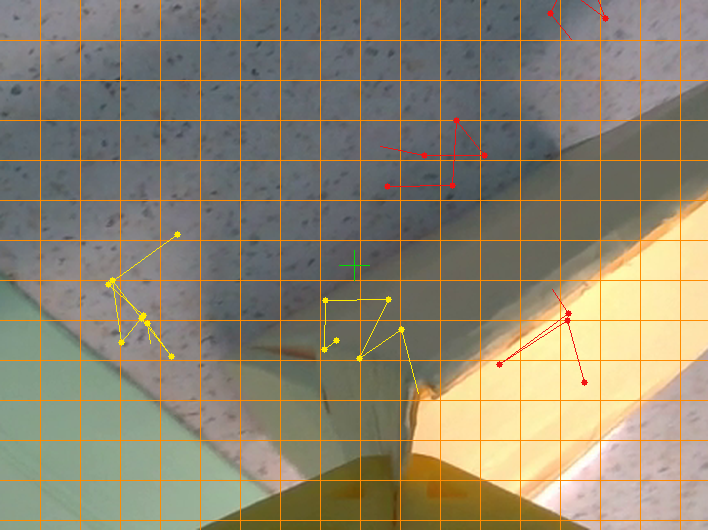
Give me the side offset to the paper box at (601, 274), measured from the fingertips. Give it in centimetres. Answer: 2.9 cm right
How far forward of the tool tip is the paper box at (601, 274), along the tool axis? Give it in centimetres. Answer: 1.2 cm
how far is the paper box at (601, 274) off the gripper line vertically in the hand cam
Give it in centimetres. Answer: 3.0 cm up
